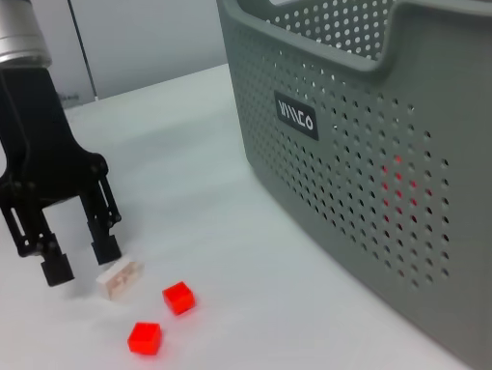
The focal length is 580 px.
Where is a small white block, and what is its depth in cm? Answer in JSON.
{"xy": [120, 277], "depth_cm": 43.0}
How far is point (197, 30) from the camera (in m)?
0.853
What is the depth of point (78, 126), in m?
0.719
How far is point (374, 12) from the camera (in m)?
0.572
